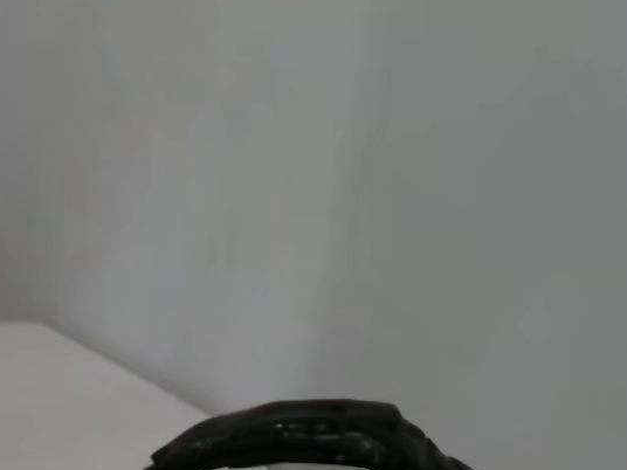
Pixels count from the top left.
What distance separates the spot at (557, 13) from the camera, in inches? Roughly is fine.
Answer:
approximately 16 in
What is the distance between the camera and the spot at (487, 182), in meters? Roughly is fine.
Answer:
approximately 0.44 m
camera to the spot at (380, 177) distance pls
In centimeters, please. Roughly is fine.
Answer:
approximately 50 cm
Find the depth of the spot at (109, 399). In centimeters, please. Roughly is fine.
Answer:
approximately 64 cm
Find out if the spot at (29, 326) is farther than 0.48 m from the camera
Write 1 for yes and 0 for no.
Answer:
1
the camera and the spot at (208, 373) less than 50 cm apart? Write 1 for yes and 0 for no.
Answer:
0
